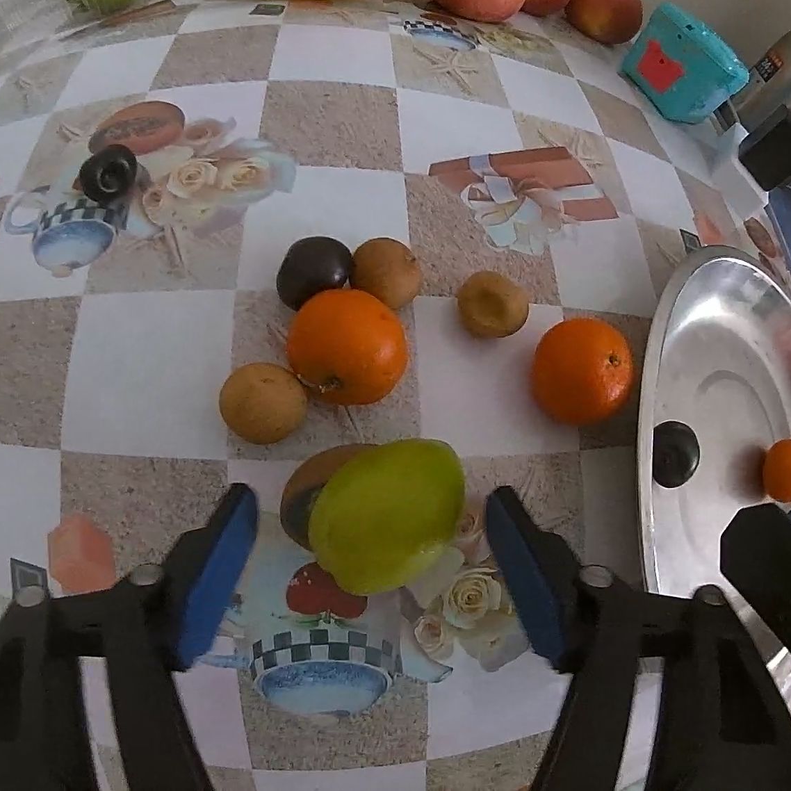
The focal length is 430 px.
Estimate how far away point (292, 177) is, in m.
0.17
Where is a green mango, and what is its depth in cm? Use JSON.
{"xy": [385, 516], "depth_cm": 10.8}
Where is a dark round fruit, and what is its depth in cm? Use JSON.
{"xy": [315, 265], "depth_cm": 13.4}
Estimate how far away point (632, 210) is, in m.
0.19
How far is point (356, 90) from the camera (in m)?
0.18
